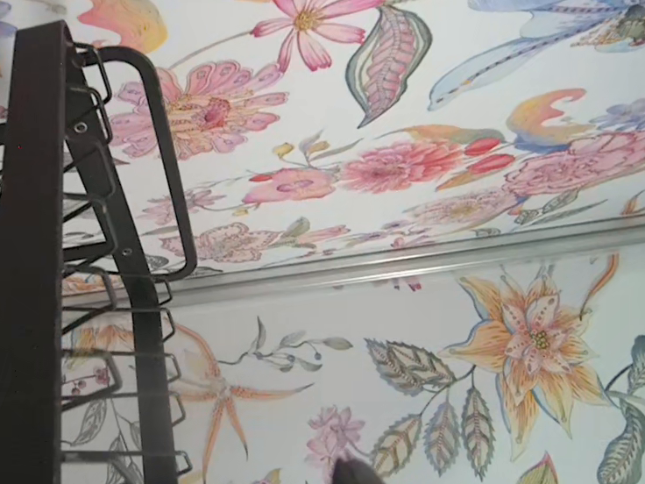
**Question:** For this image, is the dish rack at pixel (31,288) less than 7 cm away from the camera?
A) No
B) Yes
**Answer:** A

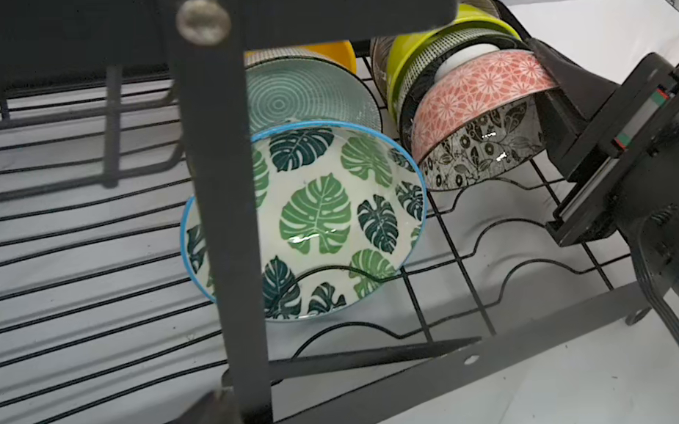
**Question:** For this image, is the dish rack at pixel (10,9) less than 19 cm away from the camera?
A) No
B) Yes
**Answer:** B

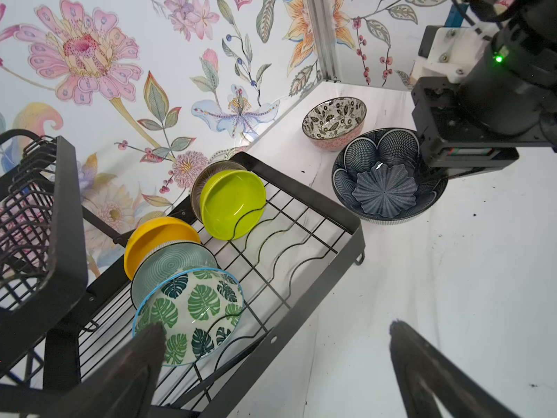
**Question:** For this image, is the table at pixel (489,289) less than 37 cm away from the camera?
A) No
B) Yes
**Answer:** B

